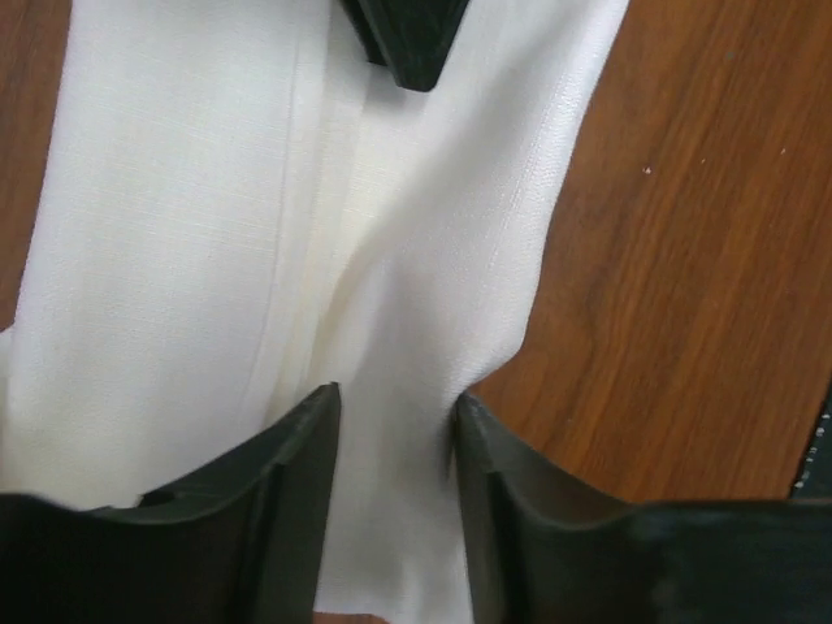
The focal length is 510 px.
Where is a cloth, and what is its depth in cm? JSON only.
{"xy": [269, 224], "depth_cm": 16.0}
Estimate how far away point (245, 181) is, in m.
0.156
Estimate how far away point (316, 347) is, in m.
0.169
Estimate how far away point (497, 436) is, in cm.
10.4
